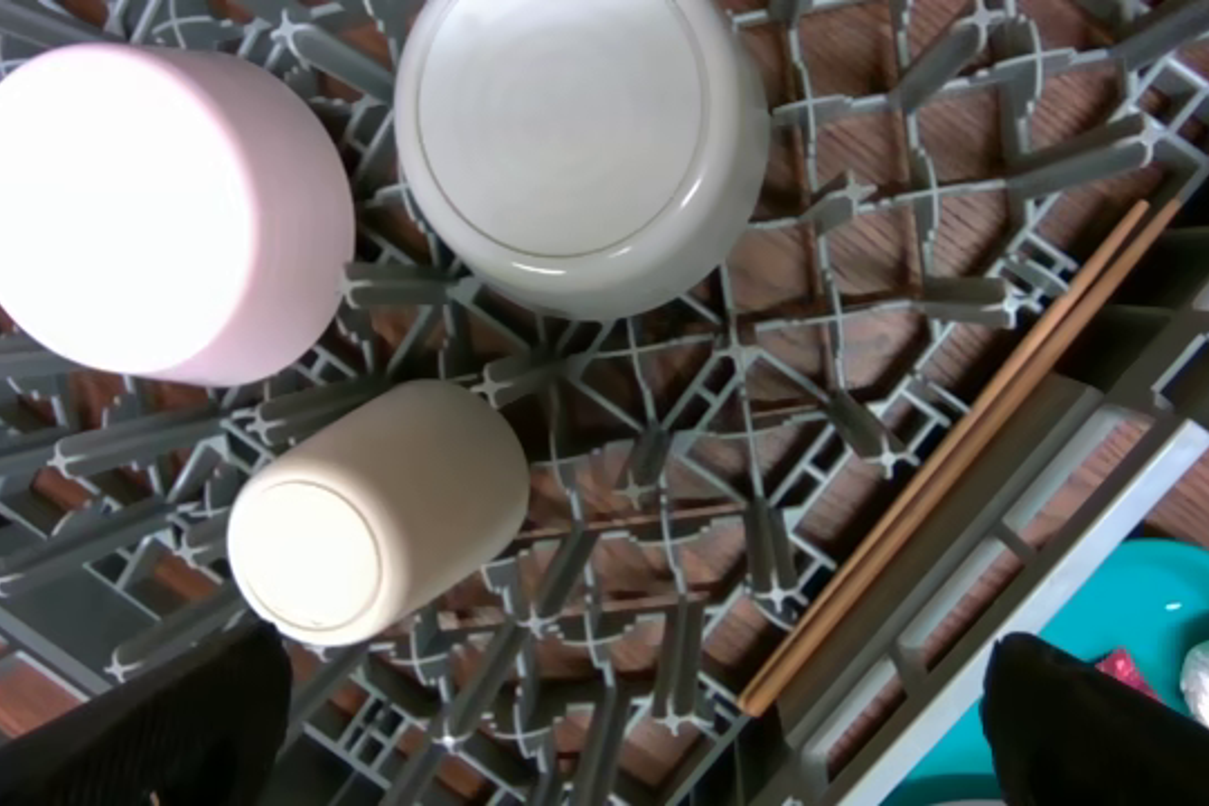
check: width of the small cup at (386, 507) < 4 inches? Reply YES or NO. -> YES
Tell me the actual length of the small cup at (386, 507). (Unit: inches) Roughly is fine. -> Somewhere around 4 inches.
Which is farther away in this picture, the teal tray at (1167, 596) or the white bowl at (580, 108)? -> I think the teal tray.
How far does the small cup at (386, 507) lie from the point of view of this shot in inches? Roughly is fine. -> Maybe 8 inches.
